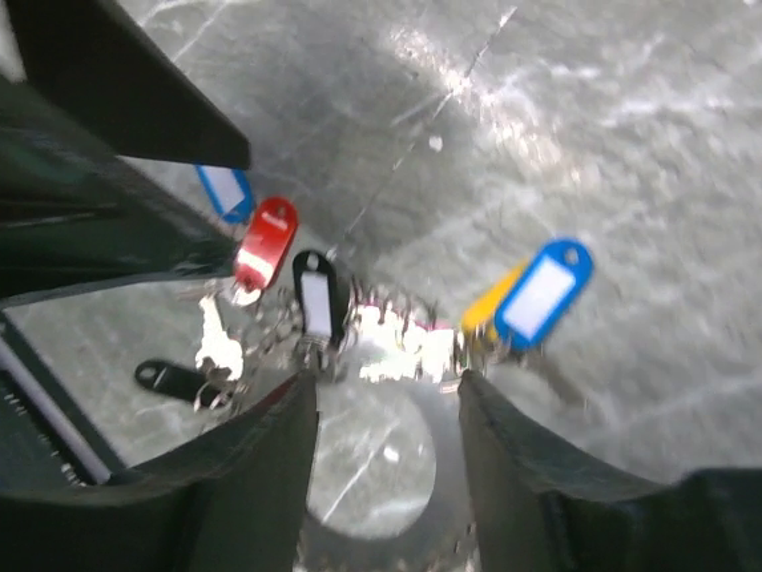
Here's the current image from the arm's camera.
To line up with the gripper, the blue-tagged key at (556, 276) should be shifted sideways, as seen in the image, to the left.
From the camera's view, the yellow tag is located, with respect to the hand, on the right.
